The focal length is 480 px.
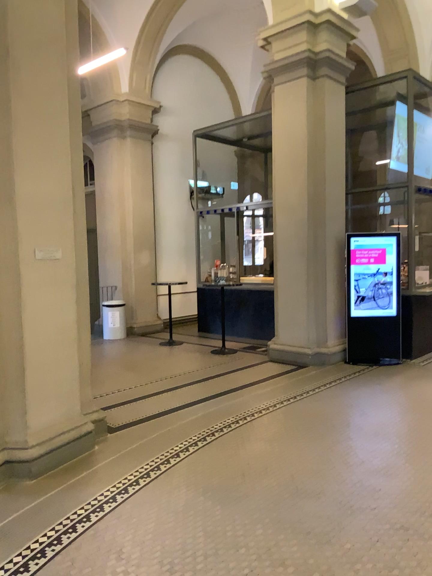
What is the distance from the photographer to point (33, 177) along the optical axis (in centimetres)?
348

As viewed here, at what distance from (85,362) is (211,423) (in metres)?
1.30

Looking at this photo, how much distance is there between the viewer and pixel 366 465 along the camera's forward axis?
3.42m

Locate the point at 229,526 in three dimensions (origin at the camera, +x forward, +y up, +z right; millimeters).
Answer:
(2693, -1377, 81)

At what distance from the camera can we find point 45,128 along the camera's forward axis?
3.56 metres

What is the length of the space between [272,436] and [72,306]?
1.96 m

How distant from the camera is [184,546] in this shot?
8.22 ft

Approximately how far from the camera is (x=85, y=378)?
3943 millimetres

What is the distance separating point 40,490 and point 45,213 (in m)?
1.93

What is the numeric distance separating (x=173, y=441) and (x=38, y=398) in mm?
1146

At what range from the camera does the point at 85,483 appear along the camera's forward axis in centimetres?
323

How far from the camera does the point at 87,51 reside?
4.07 metres

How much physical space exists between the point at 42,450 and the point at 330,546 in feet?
6.78

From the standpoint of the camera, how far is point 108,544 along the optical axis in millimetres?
2545

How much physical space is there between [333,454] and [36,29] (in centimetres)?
383

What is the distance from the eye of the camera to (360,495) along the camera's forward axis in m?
3.01

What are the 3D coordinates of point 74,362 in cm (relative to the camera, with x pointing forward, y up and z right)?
(378, -64, -111)

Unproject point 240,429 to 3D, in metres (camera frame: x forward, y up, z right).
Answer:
(4.19, -1.30, 0.22)
